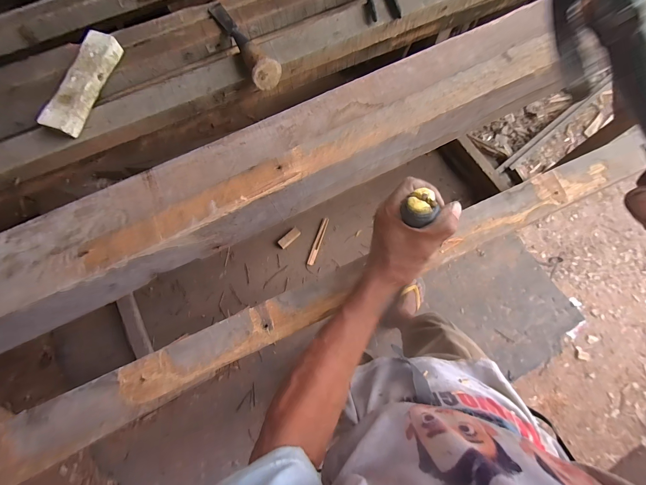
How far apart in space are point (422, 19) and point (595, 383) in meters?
1.522

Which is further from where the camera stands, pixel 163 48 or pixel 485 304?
pixel 485 304

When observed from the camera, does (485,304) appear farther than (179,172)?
Yes

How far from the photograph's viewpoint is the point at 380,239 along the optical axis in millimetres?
320

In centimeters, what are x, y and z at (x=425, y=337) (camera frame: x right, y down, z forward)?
(27.7, 25.5, 75.6)

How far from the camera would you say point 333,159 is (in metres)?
0.428

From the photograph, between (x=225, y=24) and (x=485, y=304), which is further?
(x=485, y=304)

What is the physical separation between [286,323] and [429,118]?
376 mm

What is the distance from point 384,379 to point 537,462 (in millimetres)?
240

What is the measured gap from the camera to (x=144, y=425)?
1.106 m

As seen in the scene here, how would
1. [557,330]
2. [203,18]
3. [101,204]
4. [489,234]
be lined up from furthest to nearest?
[557,330] > [203,18] > [101,204] > [489,234]

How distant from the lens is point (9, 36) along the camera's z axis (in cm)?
50.9

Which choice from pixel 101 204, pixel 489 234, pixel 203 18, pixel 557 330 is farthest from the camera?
pixel 557 330

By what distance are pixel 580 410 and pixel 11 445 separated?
1.680 m

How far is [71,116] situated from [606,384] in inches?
75.35

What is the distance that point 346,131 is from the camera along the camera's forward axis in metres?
0.432

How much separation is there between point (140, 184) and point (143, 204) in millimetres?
38

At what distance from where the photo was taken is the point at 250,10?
540 mm

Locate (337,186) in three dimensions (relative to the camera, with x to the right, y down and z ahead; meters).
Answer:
(0.026, -0.098, 0.498)

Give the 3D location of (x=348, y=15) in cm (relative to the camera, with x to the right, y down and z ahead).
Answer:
(4.8, -42.2, 52.3)

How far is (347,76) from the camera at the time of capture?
4.862 ft

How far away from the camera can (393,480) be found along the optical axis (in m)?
0.278

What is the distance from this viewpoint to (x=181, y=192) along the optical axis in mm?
487
